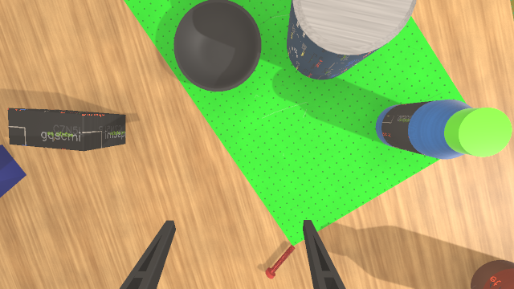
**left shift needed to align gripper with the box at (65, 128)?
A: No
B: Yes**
B

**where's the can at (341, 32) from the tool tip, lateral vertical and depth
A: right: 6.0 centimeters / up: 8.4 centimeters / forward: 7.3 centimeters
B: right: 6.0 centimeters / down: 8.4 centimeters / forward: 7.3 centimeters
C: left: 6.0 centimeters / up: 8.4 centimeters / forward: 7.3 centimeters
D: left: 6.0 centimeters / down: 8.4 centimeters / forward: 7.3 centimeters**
A

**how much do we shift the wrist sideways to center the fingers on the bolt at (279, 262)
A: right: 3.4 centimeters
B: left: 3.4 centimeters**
A

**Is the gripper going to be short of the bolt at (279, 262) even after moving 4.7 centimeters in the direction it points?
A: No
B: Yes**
B

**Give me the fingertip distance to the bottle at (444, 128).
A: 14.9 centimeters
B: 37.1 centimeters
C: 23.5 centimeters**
A

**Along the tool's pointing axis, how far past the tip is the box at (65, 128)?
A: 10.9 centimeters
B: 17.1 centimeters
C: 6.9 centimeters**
A

